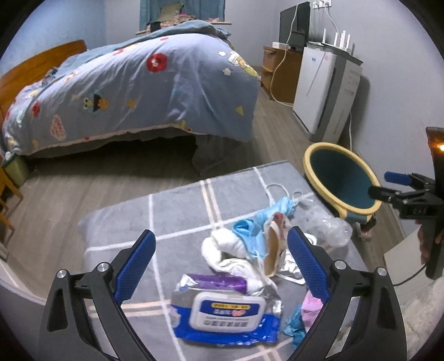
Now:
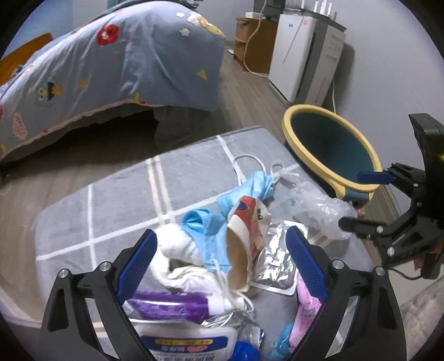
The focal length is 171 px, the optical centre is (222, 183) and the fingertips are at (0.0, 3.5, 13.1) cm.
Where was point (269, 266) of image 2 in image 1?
[288, 262]
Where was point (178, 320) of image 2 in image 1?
[229, 290]
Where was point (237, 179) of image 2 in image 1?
[269, 202]
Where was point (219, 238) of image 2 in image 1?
[258, 238]
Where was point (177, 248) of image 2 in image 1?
[229, 243]
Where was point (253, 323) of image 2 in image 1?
[277, 297]
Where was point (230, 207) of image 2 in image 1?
[265, 219]
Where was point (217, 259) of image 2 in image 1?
[257, 251]
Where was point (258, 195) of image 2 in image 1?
[284, 212]
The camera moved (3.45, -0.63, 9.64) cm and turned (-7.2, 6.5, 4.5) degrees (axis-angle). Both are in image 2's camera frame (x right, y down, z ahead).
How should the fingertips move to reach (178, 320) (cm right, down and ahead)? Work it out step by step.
Same point in image 1: (229, 290)
Lens distortion: too large to triangulate
Depth: about 11.1 cm
Right of the camera: about -3.8 cm
Down from the camera: about 12.0 cm
From the fingertips = (right, down, depth) - fingertips = (-3.8, 12.0, 11.1) - (0.0, 3.5, 13.1) = (-3.8, 8.5, -2.0) cm
Between the fingers? no
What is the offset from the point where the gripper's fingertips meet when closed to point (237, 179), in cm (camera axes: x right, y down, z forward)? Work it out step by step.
Same point in image 1: (269, 202)
Lens distortion: too large to triangulate
Depth: about 25.6 cm
Right of the camera = (x - centre x) * depth / focal length = (237 - 222) * 25.6 / 171 = 2.2 cm
Down from the camera = (y - centre y) * depth / focal length = (179 - 183) * 25.6 / 171 = -0.6 cm
From the fingertips = (right, down, depth) - fingertips = (2.2, -0.6, 25.6) - (0.0, 3.5, 13.1) = (2.2, -4.1, 12.5) cm
Between the fingers? no
